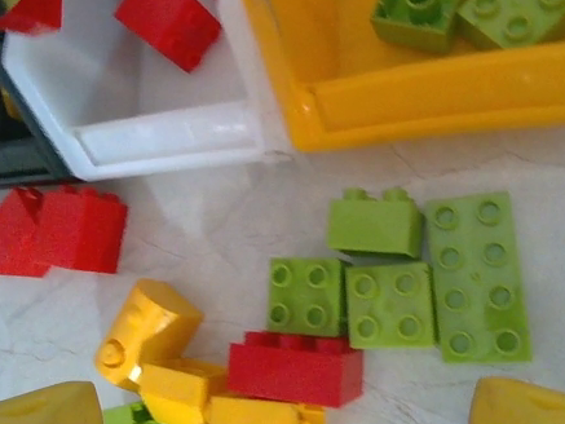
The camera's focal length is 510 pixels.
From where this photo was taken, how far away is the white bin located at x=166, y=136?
0.228 m.
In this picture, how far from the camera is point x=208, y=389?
0.212 m.
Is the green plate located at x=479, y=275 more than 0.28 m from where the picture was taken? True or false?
False.
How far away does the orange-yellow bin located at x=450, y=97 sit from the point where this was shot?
0.178 m.
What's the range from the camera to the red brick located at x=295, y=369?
0.192 m.
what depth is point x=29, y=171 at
0.273 m.
